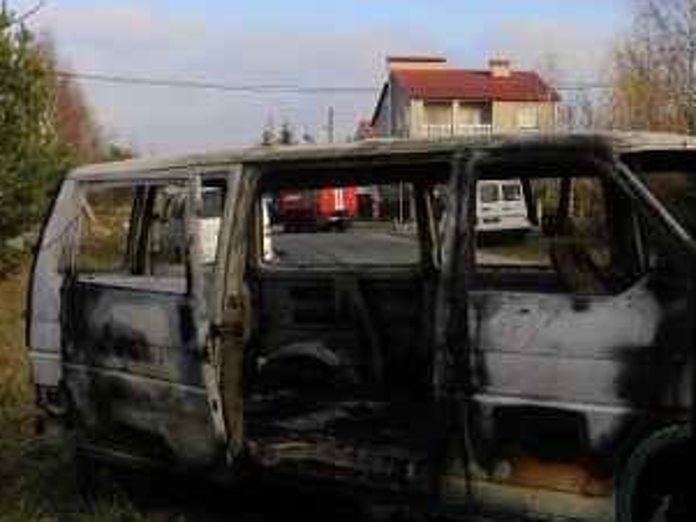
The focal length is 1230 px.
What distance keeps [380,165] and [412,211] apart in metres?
1.04

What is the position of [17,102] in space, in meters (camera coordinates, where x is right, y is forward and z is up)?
(-4.77, 18.29, 2.29)

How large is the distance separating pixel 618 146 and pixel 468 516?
1640mm

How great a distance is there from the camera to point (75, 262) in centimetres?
677

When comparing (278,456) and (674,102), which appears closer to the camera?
(278,456)

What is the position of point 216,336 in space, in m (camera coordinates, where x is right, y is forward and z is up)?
(-0.60, 5.71, -0.35)

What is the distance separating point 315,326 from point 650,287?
108 inches

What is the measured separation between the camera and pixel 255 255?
678 centimetres

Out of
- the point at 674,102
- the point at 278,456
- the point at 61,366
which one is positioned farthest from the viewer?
the point at 674,102

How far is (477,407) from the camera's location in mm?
4919

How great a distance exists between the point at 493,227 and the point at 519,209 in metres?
0.94

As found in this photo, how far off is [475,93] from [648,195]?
65949 millimetres

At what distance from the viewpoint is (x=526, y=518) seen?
4.84m

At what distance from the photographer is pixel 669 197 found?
6337mm

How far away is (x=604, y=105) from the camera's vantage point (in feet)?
126

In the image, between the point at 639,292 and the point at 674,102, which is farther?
the point at 674,102

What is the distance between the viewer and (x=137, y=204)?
21.7 feet

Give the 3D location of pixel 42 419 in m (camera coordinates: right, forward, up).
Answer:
(-1.70, 6.99, -0.89)

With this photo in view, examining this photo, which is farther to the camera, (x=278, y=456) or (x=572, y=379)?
(x=278, y=456)

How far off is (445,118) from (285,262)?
65012 millimetres

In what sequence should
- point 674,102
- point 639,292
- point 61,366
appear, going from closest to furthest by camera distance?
1. point 639,292
2. point 61,366
3. point 674,102

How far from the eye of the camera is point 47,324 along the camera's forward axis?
6.89 m

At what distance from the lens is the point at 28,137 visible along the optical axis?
60.5 ft
